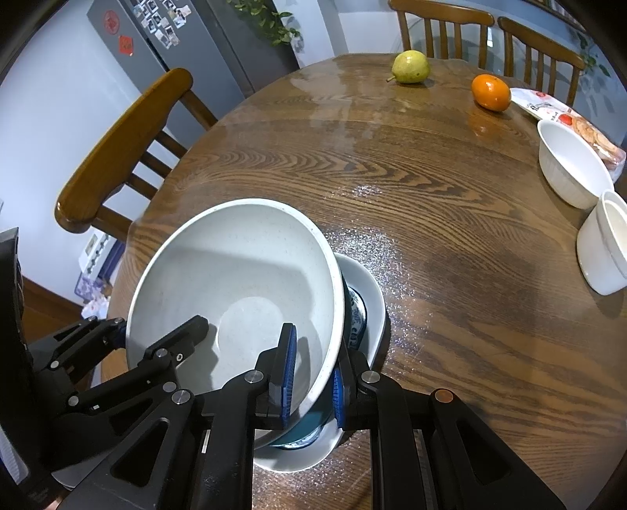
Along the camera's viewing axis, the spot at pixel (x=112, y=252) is 108.1 centimetres out.
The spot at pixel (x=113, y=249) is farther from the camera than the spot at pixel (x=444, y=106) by 84.8 centimetres.
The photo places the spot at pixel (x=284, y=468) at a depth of 10.6 centimetres.
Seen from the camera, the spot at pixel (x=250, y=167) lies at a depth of 26.3 centimetres.
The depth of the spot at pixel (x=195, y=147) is 34.1 centimetres.
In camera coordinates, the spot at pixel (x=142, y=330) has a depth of 13.0 centimetres.
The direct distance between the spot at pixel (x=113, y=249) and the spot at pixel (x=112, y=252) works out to 2.0 centimetres.
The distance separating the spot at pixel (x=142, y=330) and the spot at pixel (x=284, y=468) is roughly 12.7 centimetres.
